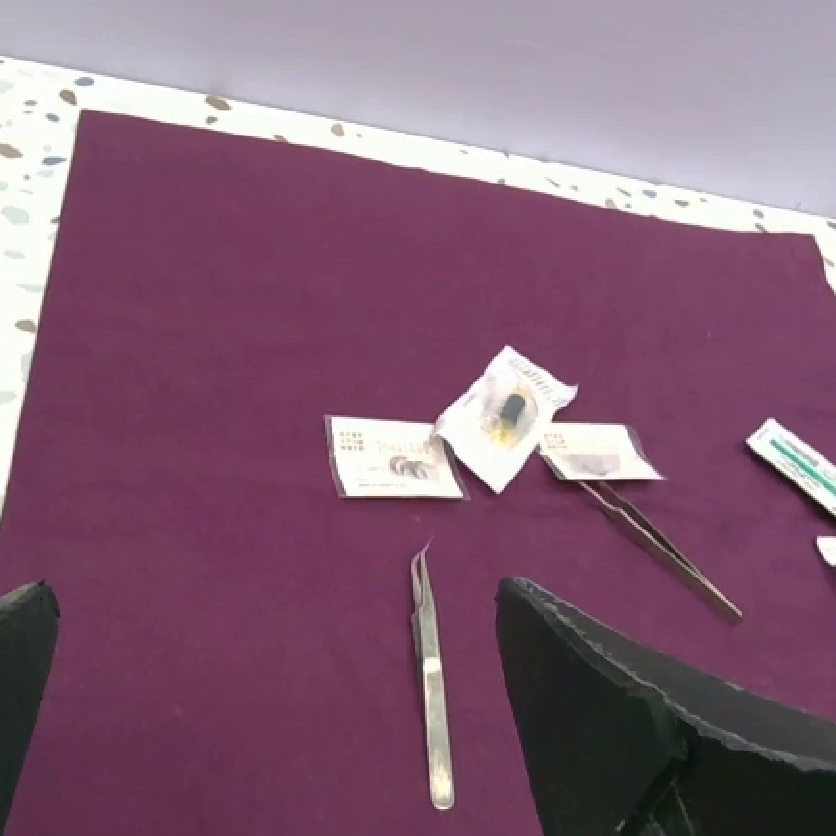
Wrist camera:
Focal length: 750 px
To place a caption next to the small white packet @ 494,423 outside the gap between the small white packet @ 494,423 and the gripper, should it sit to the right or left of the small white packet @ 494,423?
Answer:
right
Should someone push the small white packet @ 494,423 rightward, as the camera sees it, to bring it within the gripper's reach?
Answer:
no
